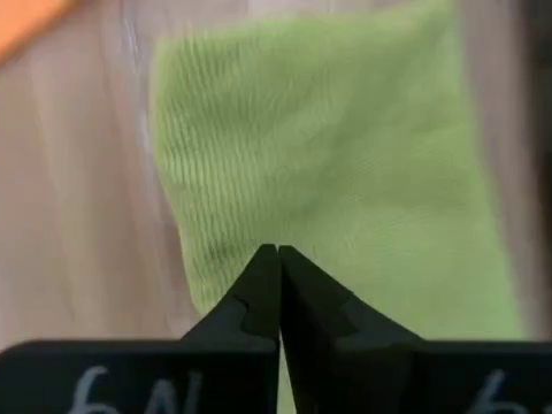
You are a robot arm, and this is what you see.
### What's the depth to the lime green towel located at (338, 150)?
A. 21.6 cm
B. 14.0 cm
B

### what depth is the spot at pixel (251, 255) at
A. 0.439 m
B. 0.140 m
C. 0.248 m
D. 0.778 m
B

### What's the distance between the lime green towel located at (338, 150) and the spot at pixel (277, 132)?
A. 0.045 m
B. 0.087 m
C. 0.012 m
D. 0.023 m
D

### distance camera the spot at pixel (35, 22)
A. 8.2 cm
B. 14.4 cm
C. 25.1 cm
B

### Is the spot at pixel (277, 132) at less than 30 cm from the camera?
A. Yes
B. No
A

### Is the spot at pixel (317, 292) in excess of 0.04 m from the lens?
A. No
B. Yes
B

